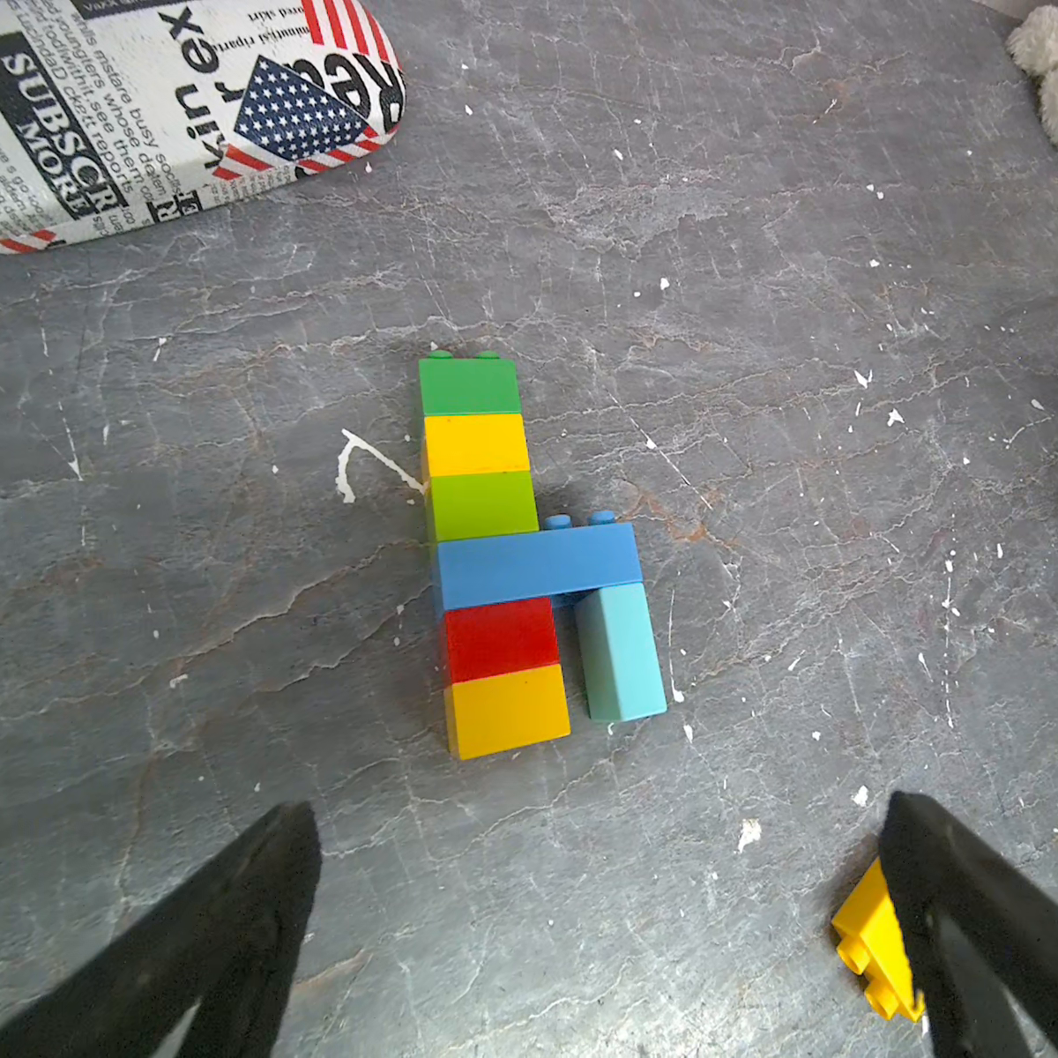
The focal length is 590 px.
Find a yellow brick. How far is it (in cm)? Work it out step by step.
Location: (506, 711)
Endpoints: (447, 724), (566, 700)
Span in pixels = √((566 - 447)² + (724 - 700)²) = 121 px
Actual span ≈ 3.4 cm
Depth = focal length · actual span / span in pixels = 590 · 3.4 / 121 = 16.6 cm
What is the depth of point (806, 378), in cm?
28.6
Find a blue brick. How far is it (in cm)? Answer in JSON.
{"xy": [617, 641], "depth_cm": 18.4}
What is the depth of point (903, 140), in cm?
37.5
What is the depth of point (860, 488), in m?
0.276
